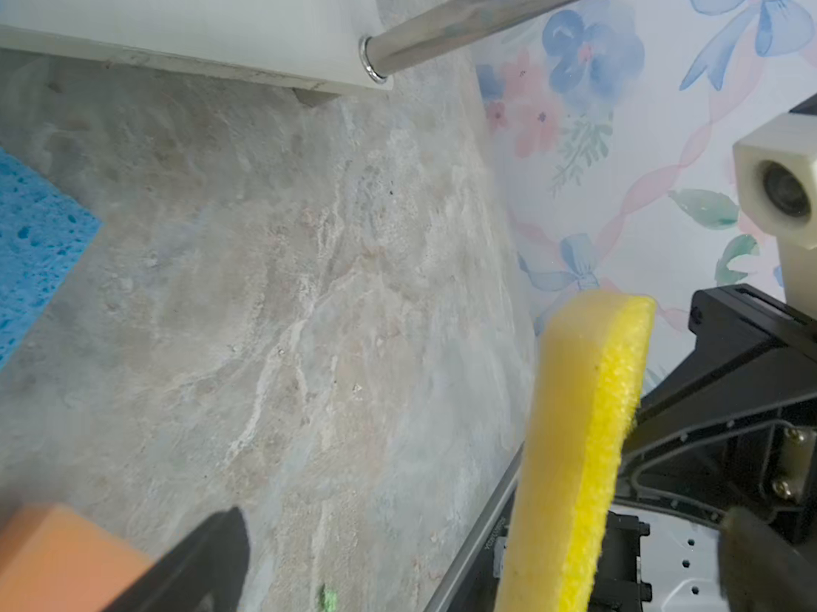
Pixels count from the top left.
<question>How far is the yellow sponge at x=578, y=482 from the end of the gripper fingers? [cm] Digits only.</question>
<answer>2.7</answer>
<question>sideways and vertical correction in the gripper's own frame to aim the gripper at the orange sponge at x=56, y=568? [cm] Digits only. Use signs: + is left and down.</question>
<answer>[15.1, 8.7]</answer>
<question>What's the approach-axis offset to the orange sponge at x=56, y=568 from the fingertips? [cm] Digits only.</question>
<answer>5.2</answer>
